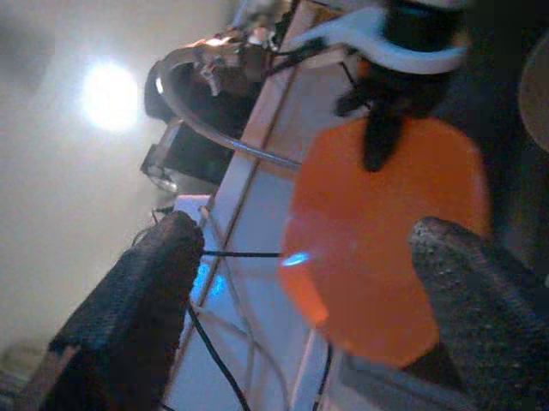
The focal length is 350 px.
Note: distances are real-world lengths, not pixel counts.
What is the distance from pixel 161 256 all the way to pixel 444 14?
231 mm

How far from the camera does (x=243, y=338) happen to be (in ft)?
1.593

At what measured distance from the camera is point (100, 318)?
0.061m

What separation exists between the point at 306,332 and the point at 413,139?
1.078ft

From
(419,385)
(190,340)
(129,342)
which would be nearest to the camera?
(129,342)

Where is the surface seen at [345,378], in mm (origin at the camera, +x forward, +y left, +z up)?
(412, -81, -197)

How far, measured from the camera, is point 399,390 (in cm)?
28.9

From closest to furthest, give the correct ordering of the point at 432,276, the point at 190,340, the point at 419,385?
the point at 432,276, the point at 419,385, the point at 190,340

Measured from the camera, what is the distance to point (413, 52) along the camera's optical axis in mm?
224

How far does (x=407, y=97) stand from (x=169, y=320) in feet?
0.779

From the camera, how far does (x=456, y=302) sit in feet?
0.262

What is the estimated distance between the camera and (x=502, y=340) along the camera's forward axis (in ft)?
0.216

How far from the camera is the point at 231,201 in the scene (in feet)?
1.709

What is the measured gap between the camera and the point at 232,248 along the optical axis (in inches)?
20.38

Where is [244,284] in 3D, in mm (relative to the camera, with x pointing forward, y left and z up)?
(506, 46, -107)

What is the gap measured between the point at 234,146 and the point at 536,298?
427 millimetres

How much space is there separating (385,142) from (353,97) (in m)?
0.051

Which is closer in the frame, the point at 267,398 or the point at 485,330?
the point at 485,330

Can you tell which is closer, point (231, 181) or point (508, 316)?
point (508, 316)

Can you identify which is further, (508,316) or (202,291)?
(202,291)

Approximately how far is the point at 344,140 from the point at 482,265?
0.909 ft

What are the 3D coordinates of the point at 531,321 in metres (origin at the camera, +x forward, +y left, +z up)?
(0.061, -0.044, -0.019)

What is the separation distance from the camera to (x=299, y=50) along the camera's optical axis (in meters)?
0.269
